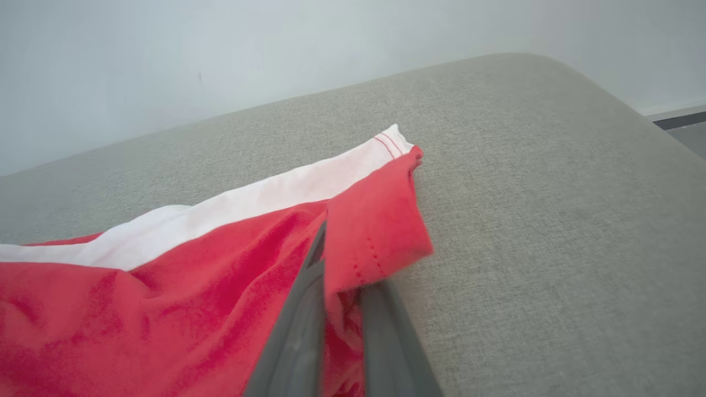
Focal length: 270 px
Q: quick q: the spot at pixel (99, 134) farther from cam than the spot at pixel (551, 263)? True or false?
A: true
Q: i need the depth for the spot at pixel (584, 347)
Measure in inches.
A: 4.6 inches
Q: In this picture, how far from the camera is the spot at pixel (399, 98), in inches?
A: 10.3 inches
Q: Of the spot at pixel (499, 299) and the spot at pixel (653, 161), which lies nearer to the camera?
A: the spot at pixel (499, 299)
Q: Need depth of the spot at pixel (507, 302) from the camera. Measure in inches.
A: 5.2 inches
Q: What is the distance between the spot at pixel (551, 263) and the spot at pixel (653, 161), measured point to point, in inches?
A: 4.8 inches
